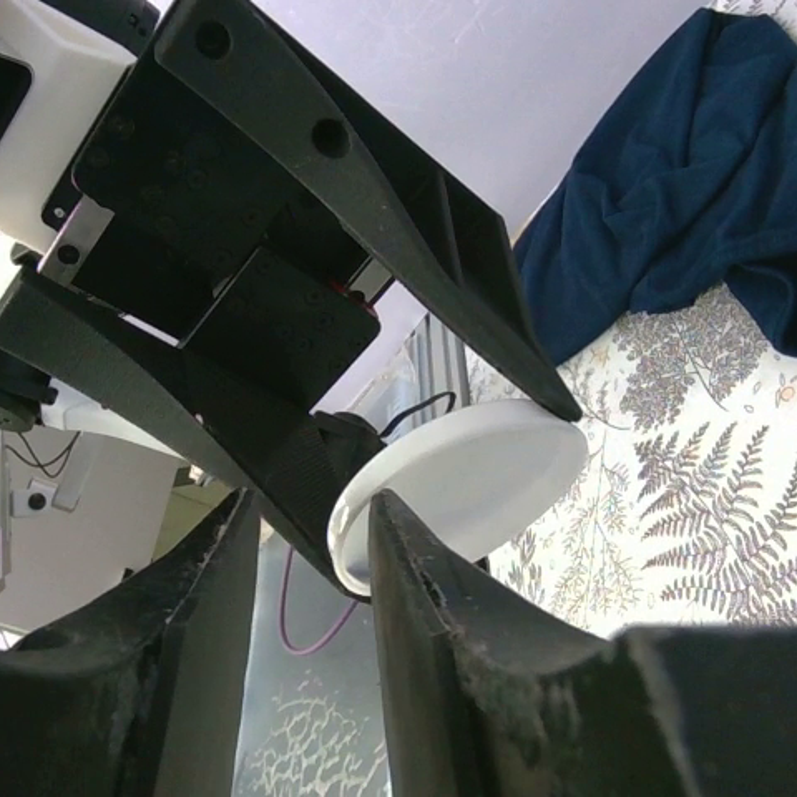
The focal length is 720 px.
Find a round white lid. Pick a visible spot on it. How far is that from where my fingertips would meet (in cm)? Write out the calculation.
Where the fingertips would meet: at (311, 495), depth ≈ 14.9 cm
Round white lid: at (482, 469), depth ≈ 15.2 cm
Forward = object depth - fingertip depth = 15.2 - 14.9 = 0.3 cm
Right of the fingertips ≈ 3.6 cm
Down from the fingertips ≈ -0.5 cm
Distance = √(forward² + right² + down²) = √(0.3² + 3.6² + (-0.5)²) = 3.6 cm
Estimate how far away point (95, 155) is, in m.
0.176
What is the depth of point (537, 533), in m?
0.504
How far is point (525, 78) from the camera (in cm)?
65.0
